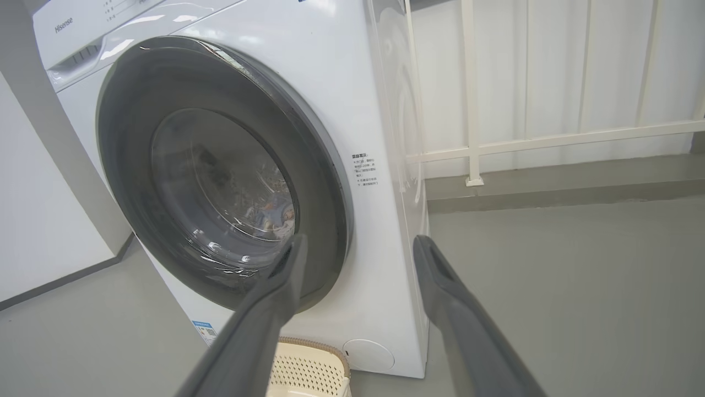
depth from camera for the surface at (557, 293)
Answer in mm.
About 682 mm
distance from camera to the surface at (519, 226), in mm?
About 979 mm
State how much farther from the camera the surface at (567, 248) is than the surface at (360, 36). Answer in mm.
About 525 mm
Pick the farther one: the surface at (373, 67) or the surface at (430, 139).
The surface at (430, 139)
